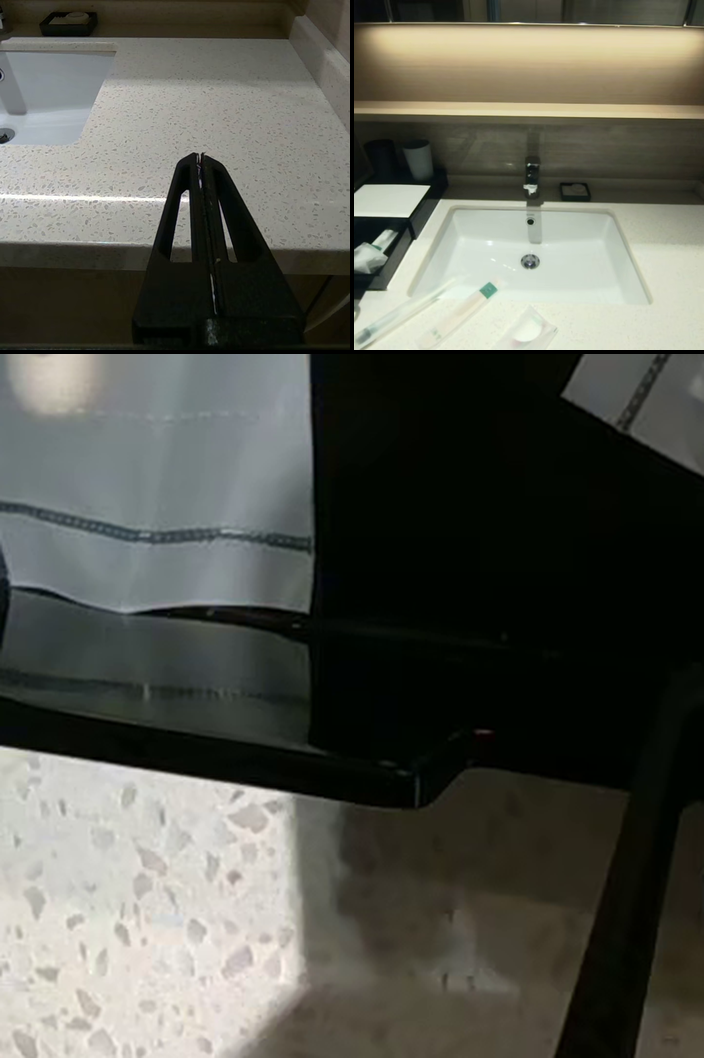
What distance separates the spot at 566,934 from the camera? ~0.169 metres
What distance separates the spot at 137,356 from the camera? ~0.160 metres
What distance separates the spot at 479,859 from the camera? ~0.170 metres
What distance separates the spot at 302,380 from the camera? ~0.161 metres
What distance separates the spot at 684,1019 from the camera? ~0.158 metres
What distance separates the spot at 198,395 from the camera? ~0.162 metres
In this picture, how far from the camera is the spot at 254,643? ~0.169 metres
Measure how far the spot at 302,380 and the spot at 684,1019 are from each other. ~0.093 metres
